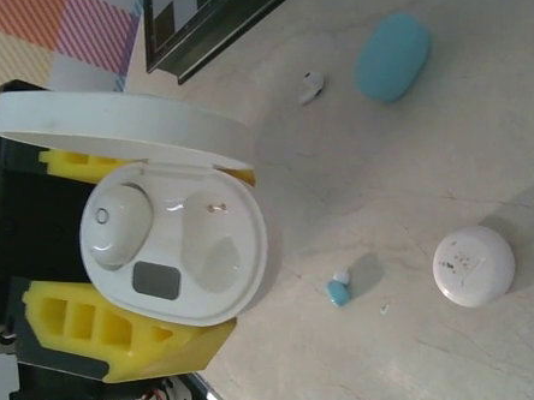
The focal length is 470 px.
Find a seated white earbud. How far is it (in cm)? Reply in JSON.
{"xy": [118, 224], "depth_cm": 12.0}
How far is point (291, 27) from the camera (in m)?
0.429
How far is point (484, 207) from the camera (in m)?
0.298
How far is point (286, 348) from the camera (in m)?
0.407
